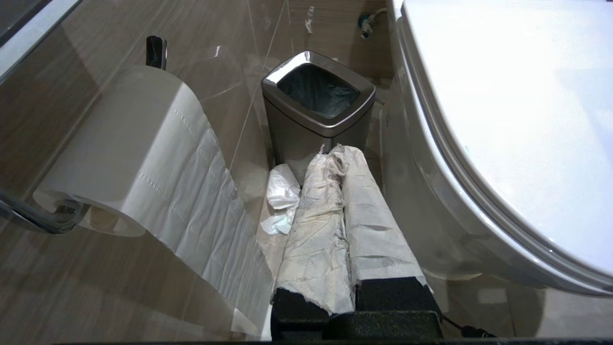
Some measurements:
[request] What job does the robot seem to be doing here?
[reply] It seems to be doing a bathroom chore, perhaps picking up the crumpled white litter on the floor by the bin, though the photo doesn't make that certain.
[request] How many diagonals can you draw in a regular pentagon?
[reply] A regular pentagon has five diagonals.
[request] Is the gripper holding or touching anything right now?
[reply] It doesn't appear to be gripping any object, though its fingers are wrapped in a worn, pale covering.
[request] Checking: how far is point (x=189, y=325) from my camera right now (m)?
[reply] Roughly 0.473 metres.
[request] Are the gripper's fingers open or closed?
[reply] They look closed or very nearly so, with the two fingers side by side and their tips together.
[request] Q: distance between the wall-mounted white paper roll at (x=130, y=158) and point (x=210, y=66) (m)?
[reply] Roughly 0.315 metres.
